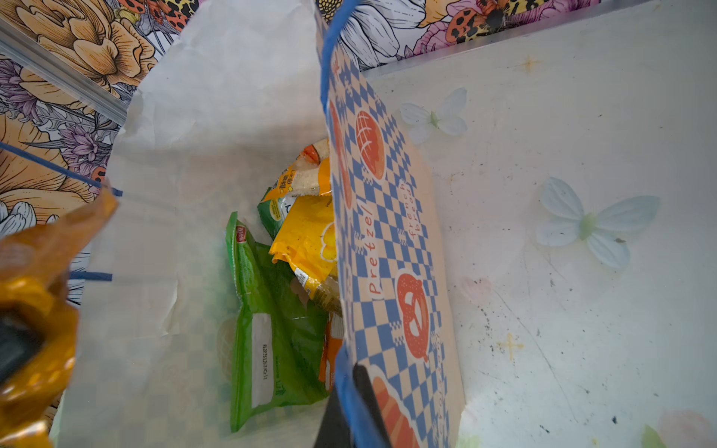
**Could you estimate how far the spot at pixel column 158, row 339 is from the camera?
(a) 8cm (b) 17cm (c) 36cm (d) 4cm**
(b) 17cm

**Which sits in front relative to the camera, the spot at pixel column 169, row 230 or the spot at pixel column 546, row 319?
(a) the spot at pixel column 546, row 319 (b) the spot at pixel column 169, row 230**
(b) the spot at pixel column 169, row 230

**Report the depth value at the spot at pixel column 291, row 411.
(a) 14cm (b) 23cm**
(b) 23cm

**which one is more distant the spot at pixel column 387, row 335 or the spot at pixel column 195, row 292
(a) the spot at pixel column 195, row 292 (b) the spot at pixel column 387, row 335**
(a) the spot at pixel column 195, row 292

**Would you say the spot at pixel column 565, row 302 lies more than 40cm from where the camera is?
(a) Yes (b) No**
(b) No

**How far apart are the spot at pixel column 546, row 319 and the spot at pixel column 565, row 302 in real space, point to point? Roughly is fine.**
3cm.

